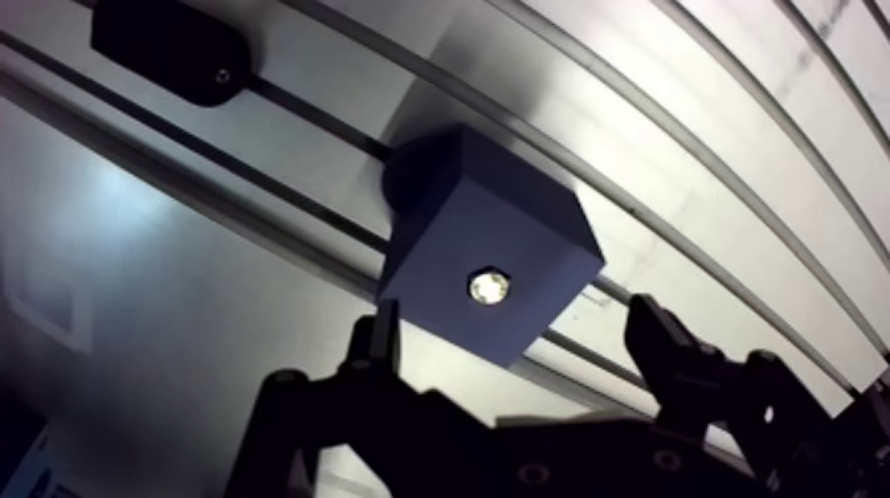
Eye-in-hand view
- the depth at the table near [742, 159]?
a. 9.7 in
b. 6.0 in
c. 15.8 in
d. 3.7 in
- a. 9.7 in
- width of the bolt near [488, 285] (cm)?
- 1.8 cm.
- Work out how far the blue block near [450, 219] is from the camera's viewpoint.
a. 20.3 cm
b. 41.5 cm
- a. 20.3 cm
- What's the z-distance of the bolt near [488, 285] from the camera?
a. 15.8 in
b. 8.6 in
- b. 8.6 in
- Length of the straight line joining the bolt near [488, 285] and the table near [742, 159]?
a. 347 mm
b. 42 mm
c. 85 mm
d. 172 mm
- d. 172 mm
